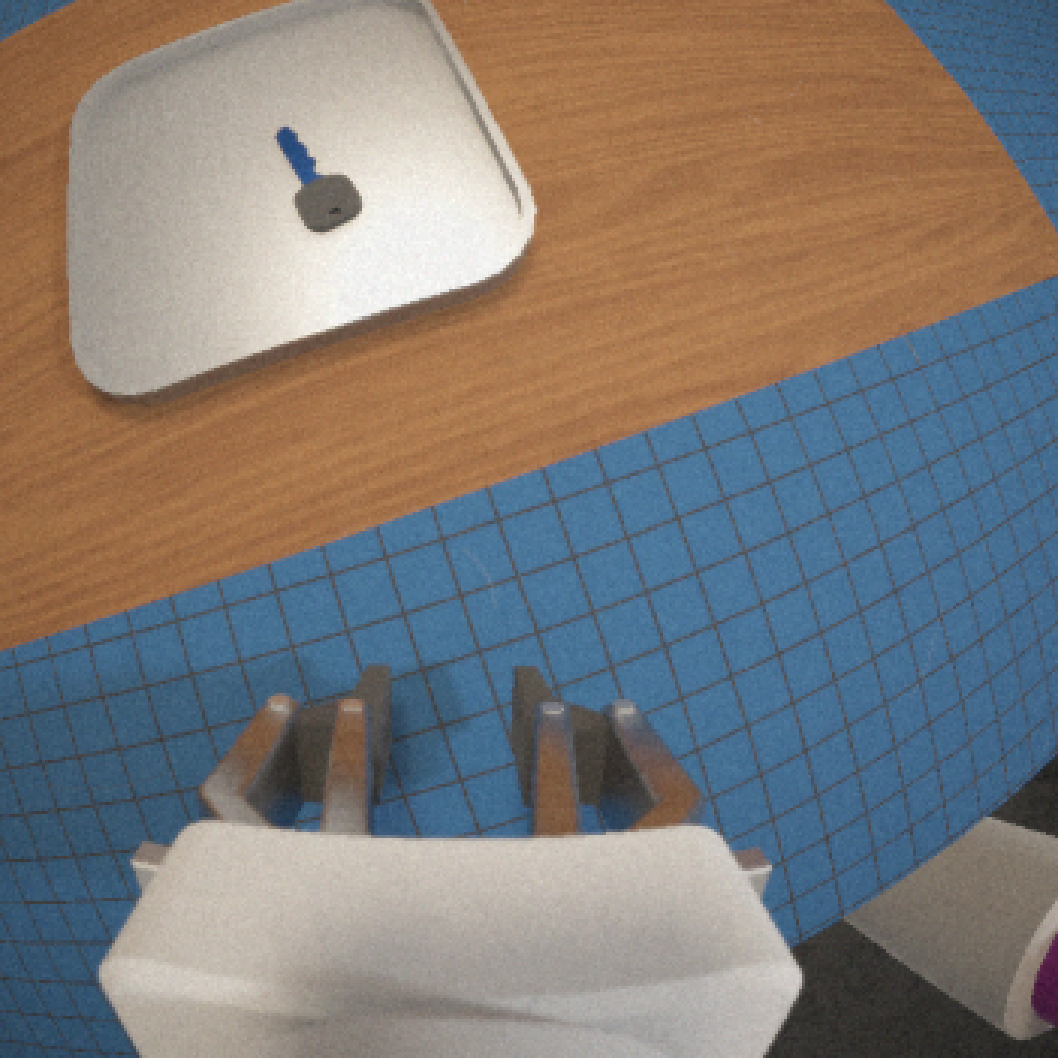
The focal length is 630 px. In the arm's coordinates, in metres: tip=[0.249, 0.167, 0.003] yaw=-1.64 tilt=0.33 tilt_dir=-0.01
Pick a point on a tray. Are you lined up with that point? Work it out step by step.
Tray: pixel (224, 191)
Spot straight below the gripper: (453, 692)
Gap right in the picture ~ -0.083 m
Gap up in the picture ~ 0.163 m
Picture right, in the arm's axes = (cos(yaw), sin(yaw)) = (cos(-1.64), sin(-1.64)) = (-0.069, -0.998)
Picture up, in the arm's axes = (-sin(yaw), cos(yaw)) = (0.998, -0.069)
Move = gap right * picture right + gap up * picture up = -0.083 * (-0.069, -0.998) + 0.163 * (0.998, -0.069) = (0.168, 0.072) m
New position = tip + move = (0.249, 0.167) + (0.168, 0.072) = (0.417, 0.239) m
Length of the move = sqrt(0.168**2 + 0.072**2) = 0.183 m
Lined up (within 0.02 m)? 0.183 >= 0.02, so no
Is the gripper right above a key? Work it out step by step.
Key: pixel (318, 188)
Spot straight below the gripper: (453, 692)
Gap right in the picture ~ -0.047 m
Gap up in the picture ~ 0.158 m
Picture right, in the arm's axes = (cos(yaw), sin(yaw)) = (cos(-1.64), sin(-1.64)) = (-0.069, -0.998)
Picture up, in the arm's axes = (-sin(yaw), cos(yaw)) = (0.998, -0.069)
Move = gap right * picture right + gap up * picture up = -0.047 * (-0.069, -0.998) + 0.158 * (0.998, -0.069) = (0.161, 0.036) m
New position = tip + move = (0.249, 0.167) + (0.161, 0.036) = (0.410, 0.203) m
Length of the move = sqrt(0.161**2 + 0.036**2) = 0.165 m
Lined up (within 0.02 m)? 0.165 >= 0.02, so no
